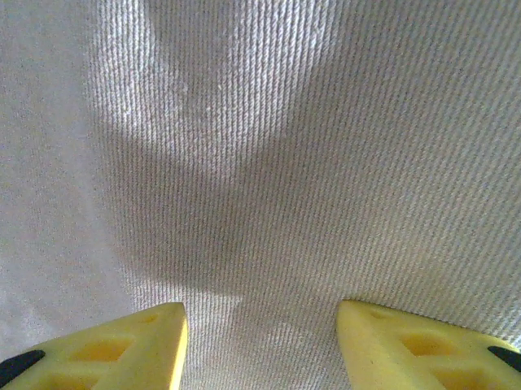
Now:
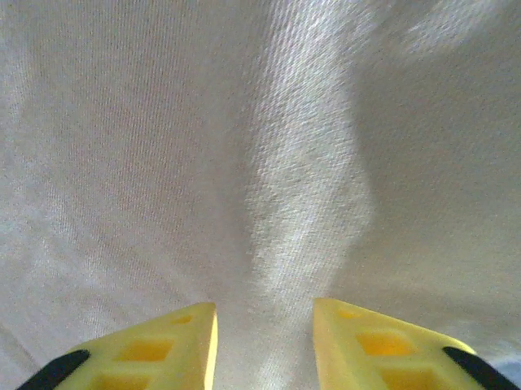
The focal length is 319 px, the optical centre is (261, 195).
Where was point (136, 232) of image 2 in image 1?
[59, 293]
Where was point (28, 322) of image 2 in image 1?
out of view
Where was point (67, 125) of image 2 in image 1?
out of view
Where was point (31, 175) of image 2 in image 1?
out of view
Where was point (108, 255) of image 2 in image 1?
[44, 316]
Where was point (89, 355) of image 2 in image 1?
on the gripper
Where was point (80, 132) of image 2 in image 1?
out of view
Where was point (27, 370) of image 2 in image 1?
out of view
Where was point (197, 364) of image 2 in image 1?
on the gripper
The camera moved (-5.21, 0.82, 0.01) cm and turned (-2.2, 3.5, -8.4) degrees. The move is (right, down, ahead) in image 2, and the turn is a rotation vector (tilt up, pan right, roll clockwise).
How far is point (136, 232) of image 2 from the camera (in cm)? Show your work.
Same point in image 1: (59, 293)
Lens distortion: small
Corrected for the turn = (59, 293) rotated by (2.2, -3.5, 8.4) degrees = (21, 251)
Parallax in x = 21 − 136 = -115 px
Pixels from centre = 21 − 261 = -240 px
Depth = (focal length × move right − pixels from centre × move ahead) / parallax = (319 × (-5.21) − (-240) × 0.01) / (-115) = (-1661.99 − (-2.4)) / (-115) = -1659.59 / (-115) = 14.4 cm
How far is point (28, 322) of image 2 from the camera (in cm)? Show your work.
Same point in image 1: out of view, so can't triangulate
Depth by eye ≈ 20.0 cm
